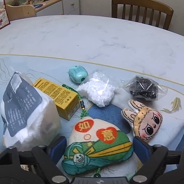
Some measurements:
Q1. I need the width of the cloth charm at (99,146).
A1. 61 millimetres

